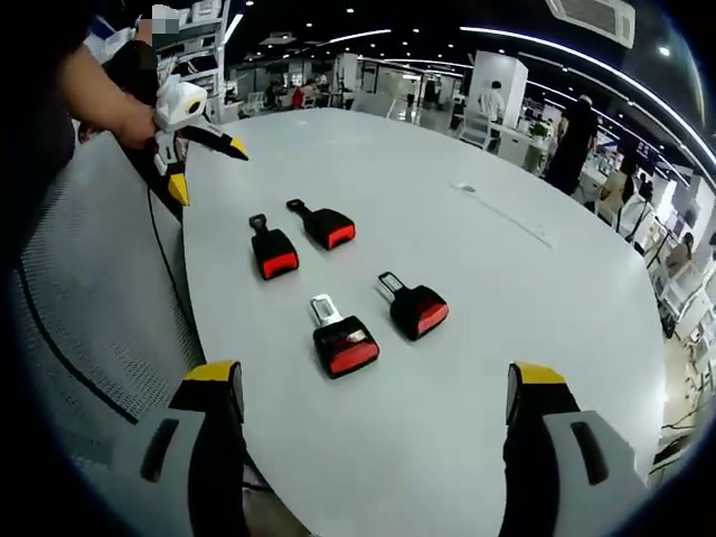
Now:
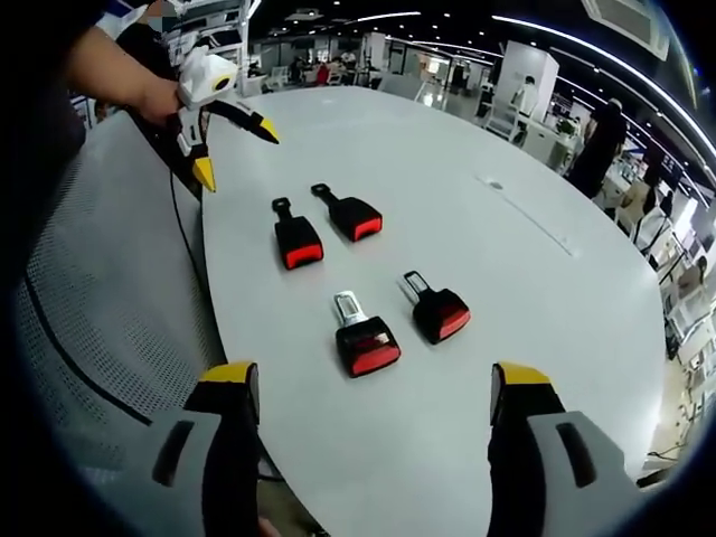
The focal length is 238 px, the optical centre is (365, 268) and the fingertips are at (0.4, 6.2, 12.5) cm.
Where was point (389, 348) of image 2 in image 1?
[367, 345]
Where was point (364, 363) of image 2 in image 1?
[342, 362]
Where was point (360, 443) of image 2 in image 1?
[345, 443]
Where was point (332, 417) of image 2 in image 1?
[315, 419]
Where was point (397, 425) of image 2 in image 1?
[382, 423]
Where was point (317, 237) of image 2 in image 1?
[292, 247]
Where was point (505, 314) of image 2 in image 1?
[485, 308]
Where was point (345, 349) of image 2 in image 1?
[322, 349]
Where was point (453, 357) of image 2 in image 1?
[434, 352]
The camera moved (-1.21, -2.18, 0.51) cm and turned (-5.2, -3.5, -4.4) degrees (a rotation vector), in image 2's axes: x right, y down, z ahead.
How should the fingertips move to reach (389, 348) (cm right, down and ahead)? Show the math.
Same point in image 1: (367, 345)
Lens distortion: small
With the camera's turn undone = (367, 345) rotated by (5.2, 3.5, 4.4) degrees = (376, 322)
Shift in y = 322 - 348 = -26 px
Pixels from centre = 322 - 268 = 54 px
Depth = (focal length · move down - pixels from centre · move ahead) / shift = (238 · (-2.18) - 54 · 0.51) / (-26) = (-518.84 - 27.54) / (-26) = -546.38 / (-26) = 21.0 cm
Right of the camera ≈ 2.2 cm
Down from the camera ≈ 7.4 cm
Offset = (right, down, depth) - fingertips = (2.2, 7.4, 21.0) - (0.4, 6.2, 12.5) = (1.8, 1.2, 8.5) cm
If I closed now, would that point be between the fingertips? no
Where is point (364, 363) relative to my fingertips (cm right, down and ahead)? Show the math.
Same point in image 1: (342, 362)
Lens distortion: small
With the camera's turn undone = (342, 362) rotated by (5.2, 3.5, 4.4) degrees = (351, 336)
Shift in y = 336 - 363 = -27 px
Pixels from centre = 336 - 268 = 68 px
Depth = (focal length · move down - pixels from centre · move ahead) / shift = (238 · (-2.18) - 68 · 0.51) / (-27) = (-518.84 - 34.68) / (-27) = -553.52 / (-27) = 20.5 cm
Right of the camera ≈ -0.1 cm
Down from the camera ≈ 8.7 cm
Offset = (right, down, depth) - fingertips = (-0.1, 8.7, 20.5) - (0.4, 6.2, 12.5) = (-0.5, 2.5, 8.0) cm
If I closed now, would that point be between the fingertips? no
